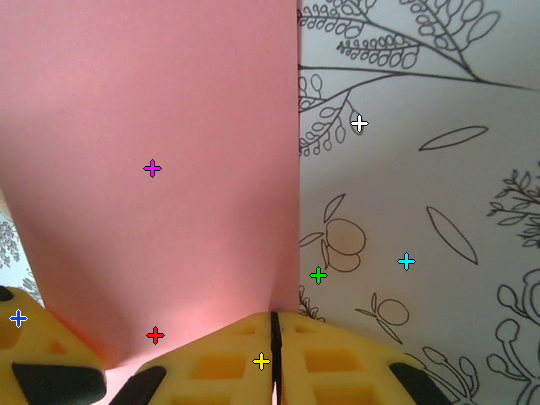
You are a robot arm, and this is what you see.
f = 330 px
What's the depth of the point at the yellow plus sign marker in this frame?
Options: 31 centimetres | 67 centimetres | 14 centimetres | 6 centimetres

6 centimetres

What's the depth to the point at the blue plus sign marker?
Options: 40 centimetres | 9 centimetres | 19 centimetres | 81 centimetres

9 centimetres

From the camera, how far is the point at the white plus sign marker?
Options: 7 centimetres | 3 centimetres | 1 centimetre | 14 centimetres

7 centimetres

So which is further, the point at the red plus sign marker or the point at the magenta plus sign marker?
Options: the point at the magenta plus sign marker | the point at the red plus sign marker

the point at the red plus sign marker

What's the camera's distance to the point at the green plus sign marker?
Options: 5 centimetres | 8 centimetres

8 centimetres

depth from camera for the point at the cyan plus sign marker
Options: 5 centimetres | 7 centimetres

7 centimetres

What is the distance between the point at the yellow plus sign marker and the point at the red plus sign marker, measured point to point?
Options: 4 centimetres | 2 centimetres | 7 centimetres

7 centimetres

